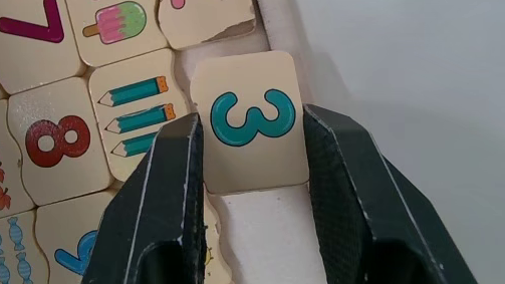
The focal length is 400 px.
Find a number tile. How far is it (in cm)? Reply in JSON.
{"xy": [246, 97], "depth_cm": 10.1}
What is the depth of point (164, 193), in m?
0.068
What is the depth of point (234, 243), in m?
0.118
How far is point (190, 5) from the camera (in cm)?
11.8
